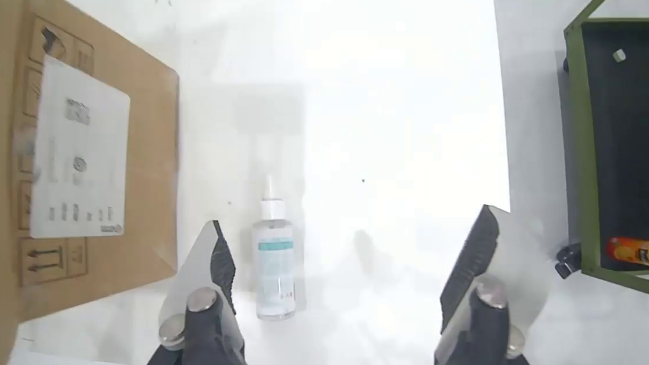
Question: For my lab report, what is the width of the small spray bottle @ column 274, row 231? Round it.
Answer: About 4 cm

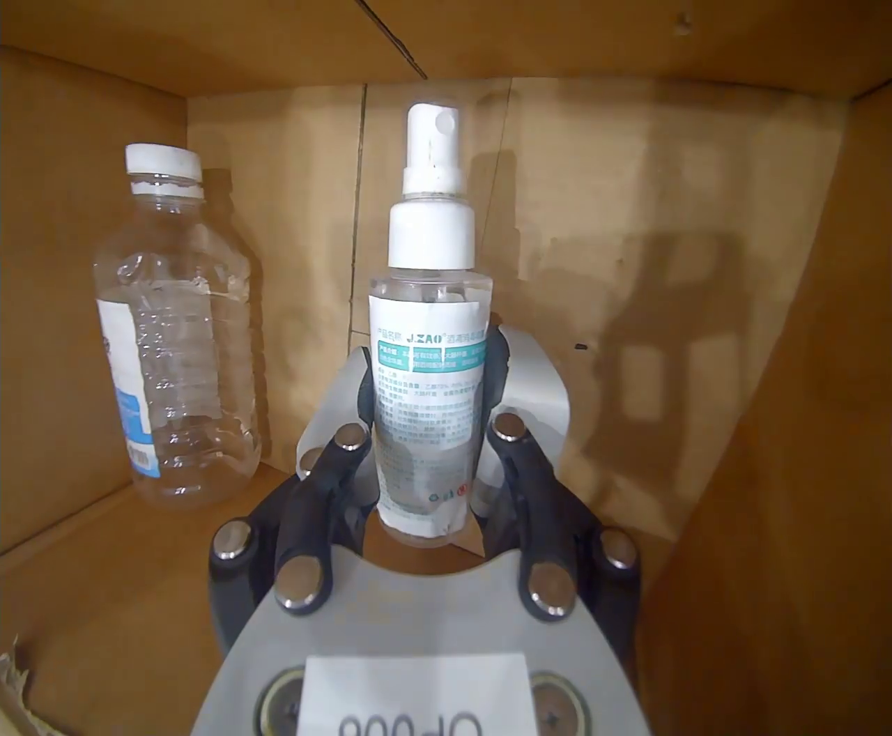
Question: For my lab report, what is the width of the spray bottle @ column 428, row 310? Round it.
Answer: About 3 cm

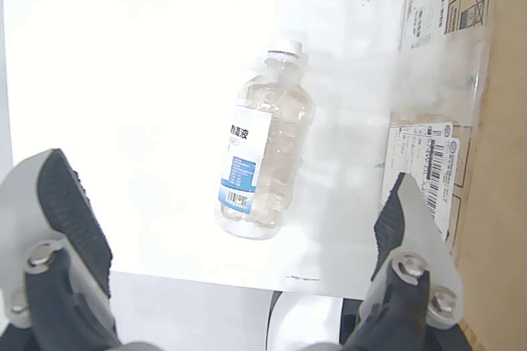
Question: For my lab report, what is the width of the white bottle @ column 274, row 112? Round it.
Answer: About 7 cm

